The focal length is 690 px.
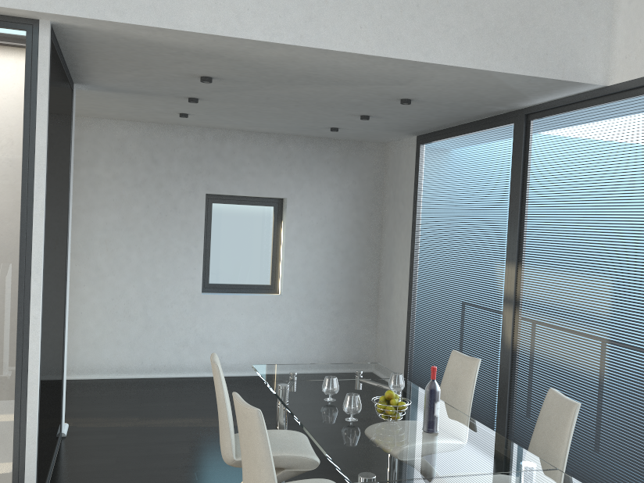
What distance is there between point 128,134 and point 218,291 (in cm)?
195

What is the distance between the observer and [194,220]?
24.7 ft

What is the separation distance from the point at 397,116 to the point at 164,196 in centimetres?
278

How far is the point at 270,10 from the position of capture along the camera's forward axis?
374 cm

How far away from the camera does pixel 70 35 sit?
386cm

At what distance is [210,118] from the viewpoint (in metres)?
6.78

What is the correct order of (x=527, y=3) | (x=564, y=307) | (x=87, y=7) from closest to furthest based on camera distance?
(x=87, y=7)
(x=527, y=3)
(x=564, y=307)

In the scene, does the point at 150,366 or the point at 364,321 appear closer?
the point at 150,366

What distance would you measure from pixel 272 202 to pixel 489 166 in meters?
2.95

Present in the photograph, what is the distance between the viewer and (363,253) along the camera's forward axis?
8.07m

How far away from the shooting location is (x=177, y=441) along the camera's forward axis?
17.7 ft

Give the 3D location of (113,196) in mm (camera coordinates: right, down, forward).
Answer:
(-2163, -466, 7293)

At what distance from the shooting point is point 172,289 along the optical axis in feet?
24.6

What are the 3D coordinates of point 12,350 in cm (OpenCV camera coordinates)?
(-158, 56, 360)

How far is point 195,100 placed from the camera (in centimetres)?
566

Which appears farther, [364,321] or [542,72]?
[364,321]

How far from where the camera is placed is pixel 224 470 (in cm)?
479

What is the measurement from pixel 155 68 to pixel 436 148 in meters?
3.12

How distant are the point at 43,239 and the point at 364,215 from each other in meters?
4.83

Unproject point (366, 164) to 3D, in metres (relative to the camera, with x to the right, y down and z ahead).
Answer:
(0.52, -0.89, 8.04)

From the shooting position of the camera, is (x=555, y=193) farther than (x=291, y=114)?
No

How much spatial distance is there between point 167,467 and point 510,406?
2.58 m

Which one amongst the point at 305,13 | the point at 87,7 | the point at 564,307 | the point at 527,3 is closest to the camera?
the point at 87,7
